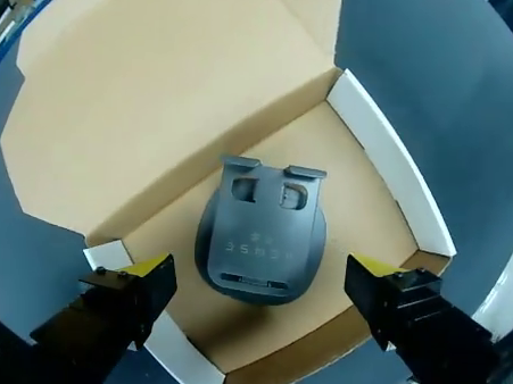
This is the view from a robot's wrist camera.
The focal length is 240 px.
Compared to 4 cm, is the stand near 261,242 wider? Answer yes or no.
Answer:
yes
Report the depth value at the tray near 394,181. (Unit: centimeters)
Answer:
Estimated at 15.3 cm.
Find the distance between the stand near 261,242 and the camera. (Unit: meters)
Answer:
Close to 0.145 m.
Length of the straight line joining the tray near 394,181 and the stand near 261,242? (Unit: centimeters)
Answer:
Roughly 10.3 cm.
